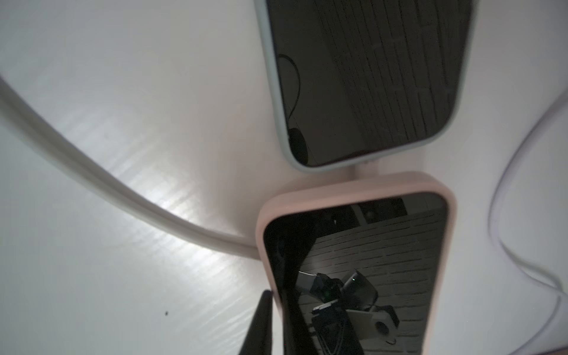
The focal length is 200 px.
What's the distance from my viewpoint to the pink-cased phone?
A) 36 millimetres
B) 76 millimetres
B
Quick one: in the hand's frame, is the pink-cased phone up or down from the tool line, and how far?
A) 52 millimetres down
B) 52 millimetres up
B
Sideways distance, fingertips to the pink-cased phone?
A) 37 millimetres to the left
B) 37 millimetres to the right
B
